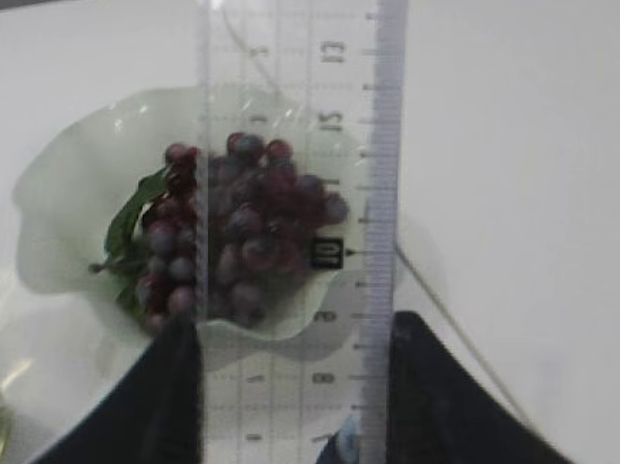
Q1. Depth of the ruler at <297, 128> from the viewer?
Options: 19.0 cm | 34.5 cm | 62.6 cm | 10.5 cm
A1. 10.5 cm

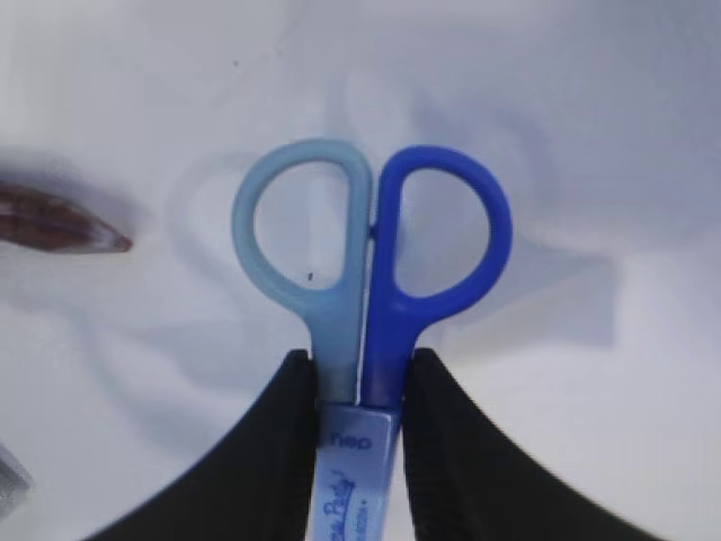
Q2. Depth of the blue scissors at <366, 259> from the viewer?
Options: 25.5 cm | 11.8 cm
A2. 11.8 cm

